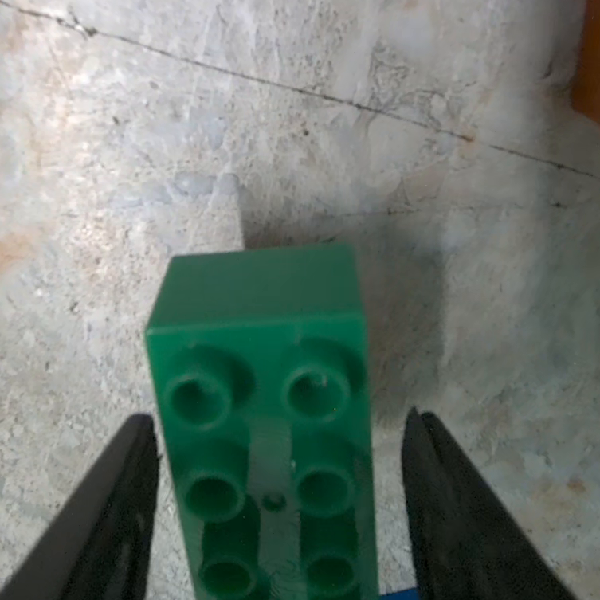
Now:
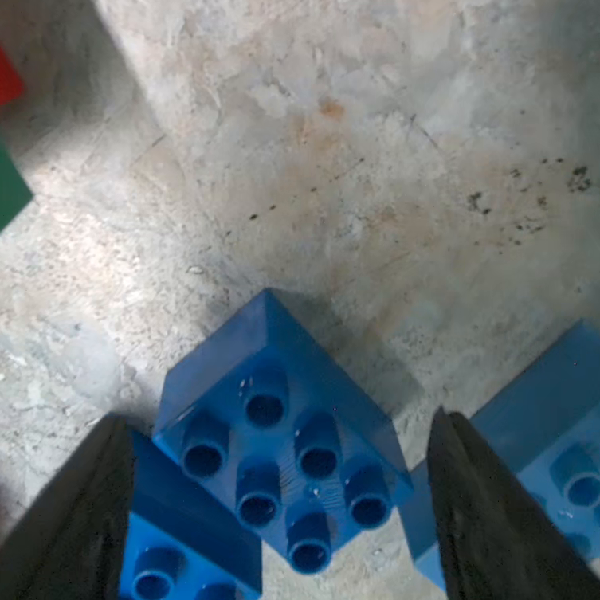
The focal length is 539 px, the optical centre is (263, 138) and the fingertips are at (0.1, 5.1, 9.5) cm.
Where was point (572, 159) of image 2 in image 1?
out of view
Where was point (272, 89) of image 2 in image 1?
[540, 458]
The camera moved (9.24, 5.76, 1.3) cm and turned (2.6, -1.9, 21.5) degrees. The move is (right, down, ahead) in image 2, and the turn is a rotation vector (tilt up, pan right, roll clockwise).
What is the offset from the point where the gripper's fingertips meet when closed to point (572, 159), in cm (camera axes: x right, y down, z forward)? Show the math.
In image 1: out of view, so can't triangulate
Estimated depth ≈ 12.0 cm
Right of the camera = (x - centre x) · depth / focal length = (572 - 263) · 12.0 / 539 = 6.9 cm
Down from the camera = (y - centre y) · depth / focal length = (159 - 138) · 12.0 / 539 = 0.5 cm
Offset = (right, down, depth) - fingertips = (6.9, 0.5, 12.0) - (0.1, 5.1, 9.5) = (6.8, -4.6, 2.5) cm
Is that point where the fingertips would close? no
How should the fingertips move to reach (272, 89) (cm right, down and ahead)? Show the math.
In image 1: (540, 458)
Lens distortion: small
Corrected for the turn = (540, 458) rotated by (-2.6, 1.9, -21.5) degrees = (678, 364)
Disparity in x = 678 - 272 = 406 px
Pixels from centre = 678 - 263 = 415 px
Depth = (focal length · move right - pixels from centre · move ahead) / disparity = (539 · 9.24 - 415 · 1.3) / 406 = (4980.36 - 539.5) / 406 = 4440.86 / 406 = 10.9 cm
Right of the camera = (x - centre x) · depth / focal length = (272 - 263) · 10.9 / 539 = 0.2 cm
Down from the camera = (y - centre y) · depth / focal length = (89 - 138) · 10.9 / 539 = -1.0 cm
Offset = (right, down, depth) - fingertips = (0.2, -1.0, 10.9) - (0.1, 5.1, 9.5) = (0.1, -6.1, 1.4) cm
Is that point where the fingertips would close? no
